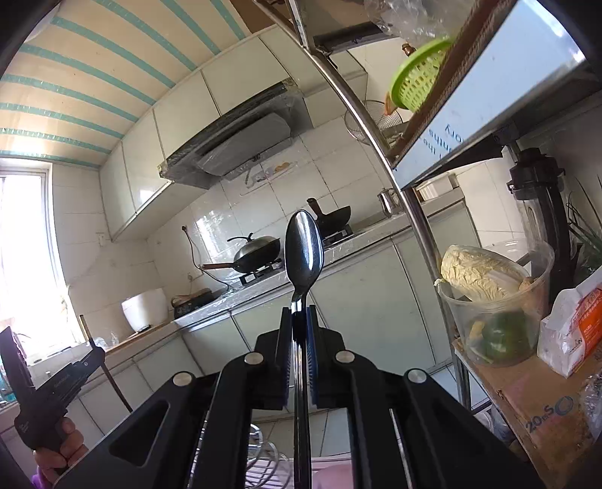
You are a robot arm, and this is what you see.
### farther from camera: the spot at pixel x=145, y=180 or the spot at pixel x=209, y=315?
the spot at pixel x=145, y=180

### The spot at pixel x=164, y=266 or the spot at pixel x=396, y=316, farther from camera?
the spot at pixel x=164, y=266

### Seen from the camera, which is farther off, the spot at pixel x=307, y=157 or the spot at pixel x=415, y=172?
the spot at pixel x=307, y=157

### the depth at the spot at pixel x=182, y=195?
4.7 feet

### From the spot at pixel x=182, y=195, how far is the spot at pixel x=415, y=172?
5.0 feet

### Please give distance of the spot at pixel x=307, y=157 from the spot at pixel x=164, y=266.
4.7 feet

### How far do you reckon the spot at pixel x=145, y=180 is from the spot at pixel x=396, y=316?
5.5 feet

